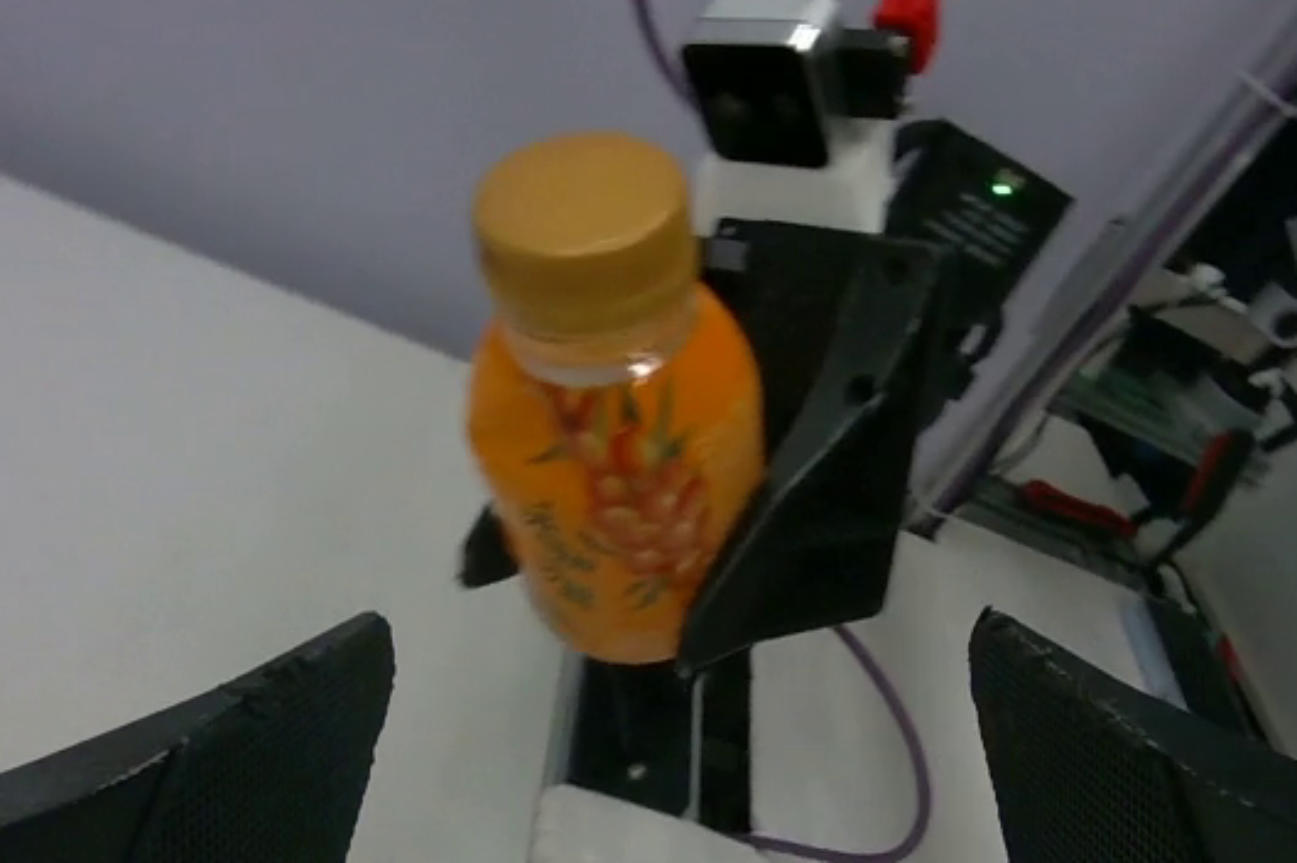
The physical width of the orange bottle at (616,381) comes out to 58 mm.
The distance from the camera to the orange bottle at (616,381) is 174 mm.
